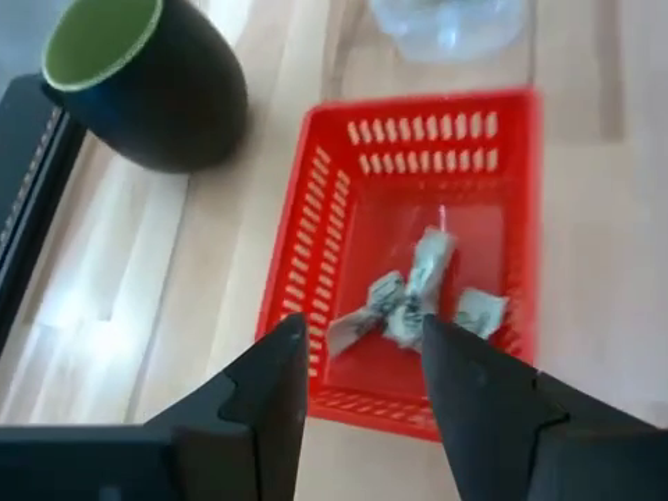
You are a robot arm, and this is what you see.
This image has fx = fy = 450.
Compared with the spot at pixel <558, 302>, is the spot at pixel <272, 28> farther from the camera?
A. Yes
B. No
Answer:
A.
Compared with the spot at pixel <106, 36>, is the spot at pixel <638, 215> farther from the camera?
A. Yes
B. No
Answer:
B.
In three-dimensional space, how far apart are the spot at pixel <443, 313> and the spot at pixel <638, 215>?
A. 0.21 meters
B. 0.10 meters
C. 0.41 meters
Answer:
B.
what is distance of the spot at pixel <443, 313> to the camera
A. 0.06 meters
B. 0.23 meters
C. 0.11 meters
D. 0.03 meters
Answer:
B.
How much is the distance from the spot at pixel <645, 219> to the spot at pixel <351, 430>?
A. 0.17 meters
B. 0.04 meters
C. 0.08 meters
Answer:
A.
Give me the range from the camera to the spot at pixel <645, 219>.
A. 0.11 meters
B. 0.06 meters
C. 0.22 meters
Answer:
C.
